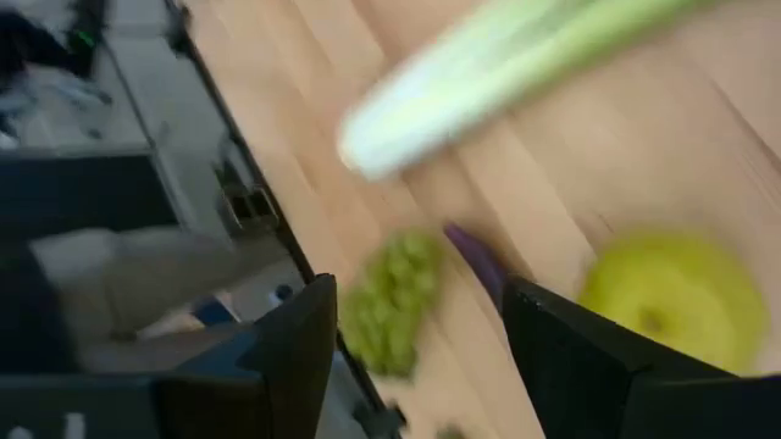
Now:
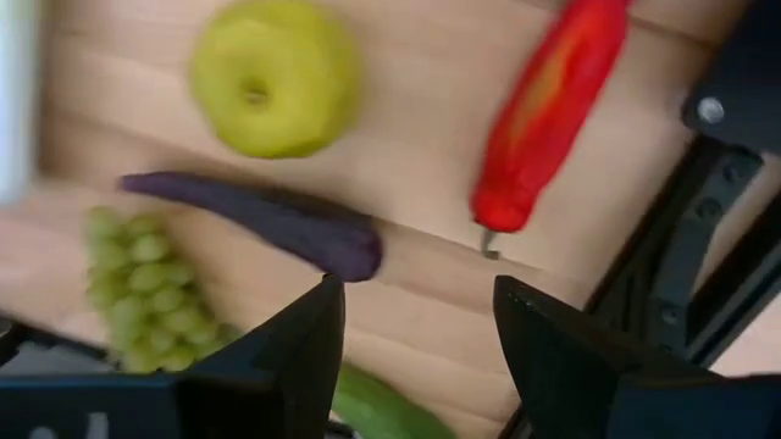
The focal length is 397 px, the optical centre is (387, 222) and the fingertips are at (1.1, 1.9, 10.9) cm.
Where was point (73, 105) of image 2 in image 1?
[468, 158]
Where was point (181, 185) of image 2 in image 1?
[483, 259]
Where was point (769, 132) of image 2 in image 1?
out of view
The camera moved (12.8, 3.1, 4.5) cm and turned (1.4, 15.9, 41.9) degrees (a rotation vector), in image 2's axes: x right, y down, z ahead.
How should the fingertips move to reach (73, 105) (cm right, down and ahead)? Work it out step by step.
Same point in image 1: (468, 158)
Lens distortion: small
With the camera's turn undone = (468, 158) rotated by (-1.4, -15.9, -41.9) degrees = (307, 168)
Parallax in x = 307 - 73 = 234 px
Pixels from centre = 307 - 387 = -80 px
Depth = (focal length · move right - pixels from centre · move ahead) / parallax = (397 · 12.8 - (-80) · 4.5) / 234 = (5081.6 - (-360)) / 234 = 5441.6 / 234 = 23.3 cm
Right of the camera ≈ -18.7 cm
Down from the camera ≈ -7.0 cm
From the fingertips = (right, down, depth) - fingertips = (-18.7, -7.0, 23.3) - (1.1, 1.9, 10.9) = (-19.8, -8.9, 12.4) cm
Would closing now pinch that exact spot? no
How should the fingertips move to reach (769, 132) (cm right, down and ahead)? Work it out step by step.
Same point in image 1: out of view, so can't triangulate
Depth ≈ 17.0 cm
Right of the camera ≈ 16.6 cm
Down from the camera ≈ -3.9 cm
From the fingertips = (right, down, depth) - fingertips = (16.6, -3.9, 17.0) - (1.1, 1.9, 10.9) = (15.5, -5.8, 6.1) cm
Would closing now pinch that exact spot? no
